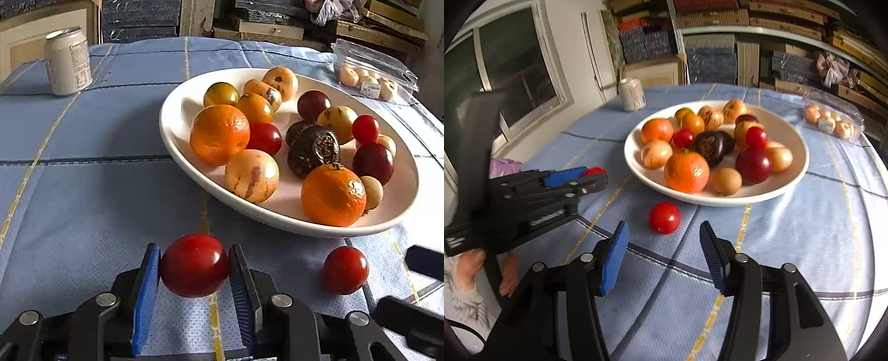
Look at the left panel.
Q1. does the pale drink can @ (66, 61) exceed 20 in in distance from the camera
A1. no

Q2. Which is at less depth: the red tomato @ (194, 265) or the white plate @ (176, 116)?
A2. That's the red tomato.

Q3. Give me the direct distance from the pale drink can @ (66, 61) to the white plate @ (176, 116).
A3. About 191 mm apart.

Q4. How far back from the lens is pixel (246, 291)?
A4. Roughly 87 mm.

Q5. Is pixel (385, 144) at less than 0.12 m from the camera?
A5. no

